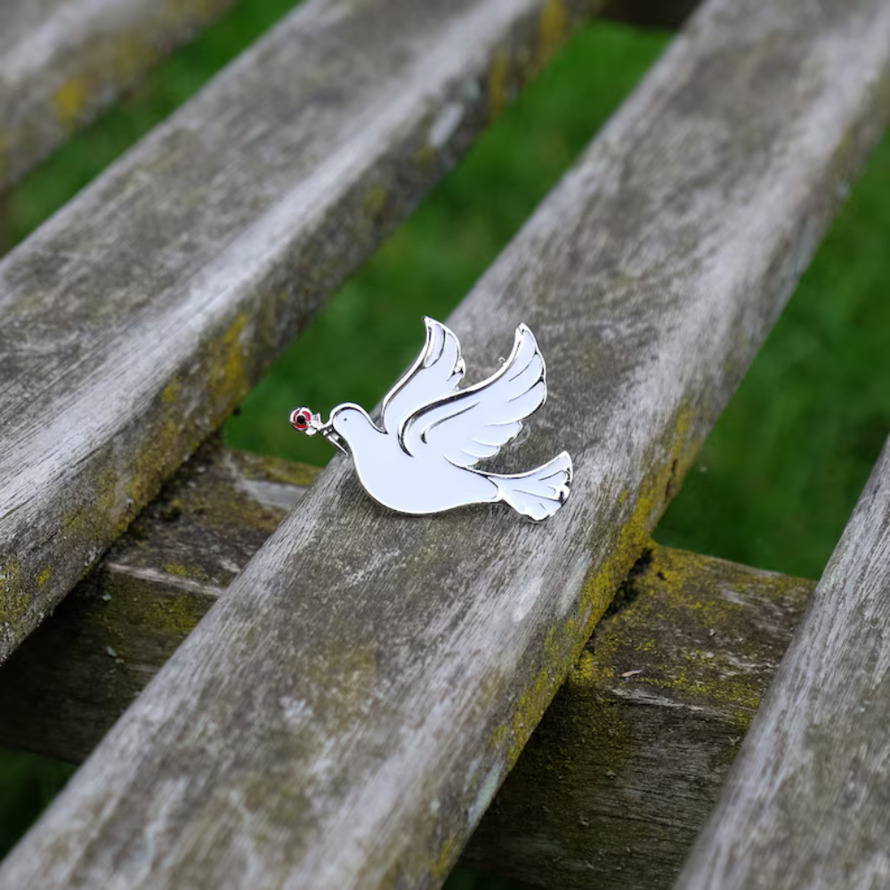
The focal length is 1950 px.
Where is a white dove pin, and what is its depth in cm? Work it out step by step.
Location: (448, 432)
Opposite edges: (298, 430), (565, 451)
Size in the image = sqrt((565 - 298)^2 + (451 - 430)^2) = 268 px
True size ≈ 3.7 cm
Depth = focal length * true size / size in the image = 1950 * 3.7 / 268 = 26.9 cm
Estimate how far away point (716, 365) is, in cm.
29.6
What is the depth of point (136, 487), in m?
0.281
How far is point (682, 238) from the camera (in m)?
0.311
